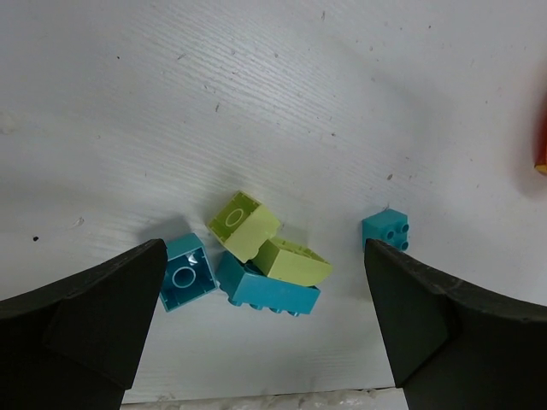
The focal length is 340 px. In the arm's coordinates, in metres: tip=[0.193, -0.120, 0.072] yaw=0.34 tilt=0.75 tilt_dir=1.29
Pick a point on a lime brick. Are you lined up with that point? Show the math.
Lime brick: at (245, 224)
Going straight down, the gripper lands at: (214, 208)
Gap right in the image ~ 0.008 m
Gap up in the image ~ -0.003 m
Image right, in the arm's axes = (cos(yaw), sin(yaw)) = (cos(0.34), sin(0.34)) = (0.943, 0.333)
Image up, in the arm's axes = (-sin(yaw), cos(yaw)) = (-0.333, 0.943)
Move = gap right * image right + gap up * image up = 0.008 * (0.943, 0.333) + (-0.003) * (-0.333, 0.943) = (0.009, 0.000) m
New position = tip + move = (0.193, -0.120) + (0.009, 0.000) = (0.202, -0.120) m
Distance to move = sqrt(0.009**2 + 0.000**2) = 0.009 m
Lined up (within 0.02 m)? 0.009 < 0.02, so yes
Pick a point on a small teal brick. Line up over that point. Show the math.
Small teal brick: at (388, 225)
Going straight down, the gripper lands at: (214, 208)
Gap right in the image ~ 0.131 m
Gap up in the image ~ -0.031 m
Image right, in the arm's axes = (cos(yaw), sin(yaw)) = (cos(0.34), sin(0.34)) = (0.943, 0.333)
Image up, in the arm's axes = (-sin(yaw), cos(yaw)) = (-0.333, 0.943)
Move = gap right * image right + gap up * image up = 0.131 * (0.943, 0.333) + (-0.031) * (-0.333, 0.943) = (0.134, 0.014) m
New position = tip + move = (0.193, -0.120) + (0.134, 0.014) = (0.327, -0.106) m
Distance to move = sqrt(0.134**2 + 0.014**2) = 0.135 m
Lined up to begin with (within 0.02 m)? 0.135 >= 0.02, so no
